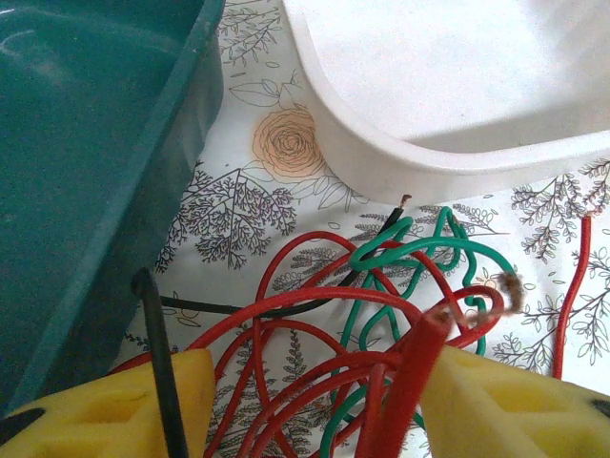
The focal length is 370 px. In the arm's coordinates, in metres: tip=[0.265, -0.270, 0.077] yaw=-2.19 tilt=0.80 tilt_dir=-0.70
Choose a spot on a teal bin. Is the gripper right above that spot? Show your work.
Teal bin: at (111, 83)
Spot straight below the gripper: (303, 365)
Error right in the image ≈ -0.095 m
Error up in the image ≈ 0.131 m
Image right, in the arm's axes = (cos(yaw), sin(yaw)) = (cos(-2.19), sin(-2.19)) = (-0.580, -0.814)
Image up, in the arm's axes = (-sin(yaw), cos(yaw)) = (0.814, -0.580)
Move = error right · image right + error up · image up = -0.095 · (-0.580, -0.814) + 0.131 · (0.814, -0.580) = (0.162, 0.001) m
Target = tip + move = (0.265, -0.270) + (0.162, 0.001) = (0.427, -0.269) m
Distance to move = √(0.162² + 0.001²) = 0.162 m
Lined up (within 0.02 m)? 0.162 ≥ 0.02, so no
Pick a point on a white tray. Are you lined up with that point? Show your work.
White tray: at (441, 100)
Spot straight below the gripper: (303, 365)
Error right in the image ≈ 0.072 m
Error up in the image ≈ 0.126 m
Image right, in the arm's axes = (cos(yaw), sin(yaw)) = (cos(-2.19), sin(-2.19)) = (-0.580, -0.814)
Image up, in the arm's axes = (-sin(yaw), cos(yaw)) = (0.814, -0.580)
Move = error right · image right + error up · image up = 0.072 · (-0.580, -0.814) + 0.126 · (0.814, -0.580) = (0.061, -0.132) m
Target = tip + move = (0.265, -0.270) + (0.061, -0.132) = (0.326, -0.402) m
Distance to move = √(0.061² + (-0.132)²) = 0.145 m
Lined up (within 0.02 m)? 0.145 ≥ 0.02, so no
